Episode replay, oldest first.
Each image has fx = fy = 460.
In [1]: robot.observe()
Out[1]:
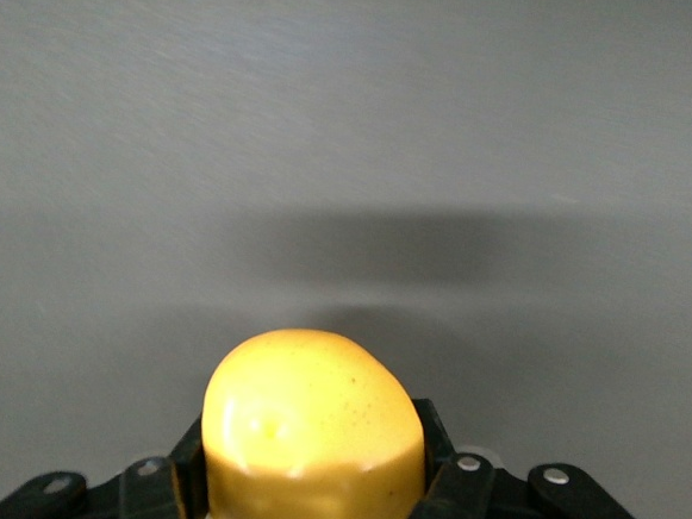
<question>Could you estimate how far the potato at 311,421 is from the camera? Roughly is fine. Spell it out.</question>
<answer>Five inches</answer>
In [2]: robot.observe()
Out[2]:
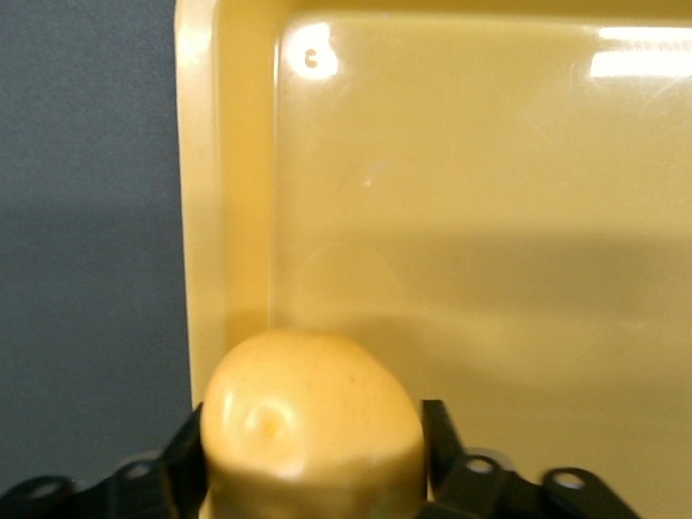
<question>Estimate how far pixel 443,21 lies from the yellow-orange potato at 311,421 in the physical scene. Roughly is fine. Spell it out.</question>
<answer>Five inches</answer>
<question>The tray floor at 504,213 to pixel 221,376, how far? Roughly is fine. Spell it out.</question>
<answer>Four inches</answer>
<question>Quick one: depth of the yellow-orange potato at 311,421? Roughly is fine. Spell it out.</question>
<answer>Five inches</answer>
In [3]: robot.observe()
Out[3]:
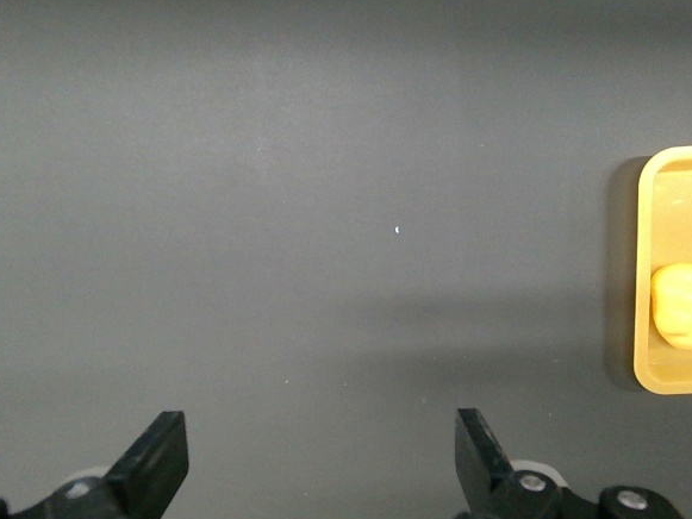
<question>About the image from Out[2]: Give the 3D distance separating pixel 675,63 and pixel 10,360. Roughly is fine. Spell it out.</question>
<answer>Twelve inches</answer>
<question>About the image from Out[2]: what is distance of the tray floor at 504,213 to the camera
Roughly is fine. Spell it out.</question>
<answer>Seven inches</answer>
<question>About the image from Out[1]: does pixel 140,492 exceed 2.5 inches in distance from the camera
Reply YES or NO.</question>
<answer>YES</answer>
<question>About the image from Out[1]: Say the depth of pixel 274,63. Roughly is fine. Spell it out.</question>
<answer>Seven inches</answer>
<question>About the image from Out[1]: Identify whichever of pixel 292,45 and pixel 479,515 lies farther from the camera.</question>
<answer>Pixel 292,45</answer>
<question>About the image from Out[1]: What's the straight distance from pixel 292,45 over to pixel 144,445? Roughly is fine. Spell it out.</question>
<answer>Seven inches</answer>
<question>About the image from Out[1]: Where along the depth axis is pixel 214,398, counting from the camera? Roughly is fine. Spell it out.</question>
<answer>Five inches</answer>
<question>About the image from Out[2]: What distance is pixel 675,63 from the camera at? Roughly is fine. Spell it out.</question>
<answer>Six inches</answer>
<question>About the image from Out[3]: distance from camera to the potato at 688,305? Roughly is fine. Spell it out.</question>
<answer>Eighteen inches</answer>
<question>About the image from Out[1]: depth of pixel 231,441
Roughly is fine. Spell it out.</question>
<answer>Five inches</answer>
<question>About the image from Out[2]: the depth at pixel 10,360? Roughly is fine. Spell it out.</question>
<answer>Eight inches</answer>
